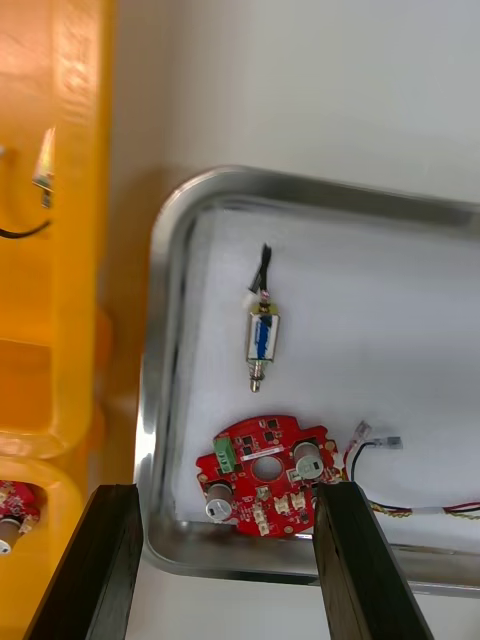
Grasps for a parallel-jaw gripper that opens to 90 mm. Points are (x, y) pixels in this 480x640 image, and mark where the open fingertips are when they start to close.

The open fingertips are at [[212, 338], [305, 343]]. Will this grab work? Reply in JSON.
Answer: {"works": true}

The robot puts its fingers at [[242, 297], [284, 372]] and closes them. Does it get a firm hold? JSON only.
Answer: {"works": true}

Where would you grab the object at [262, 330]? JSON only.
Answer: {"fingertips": [[226, 339], [292, 342]]}

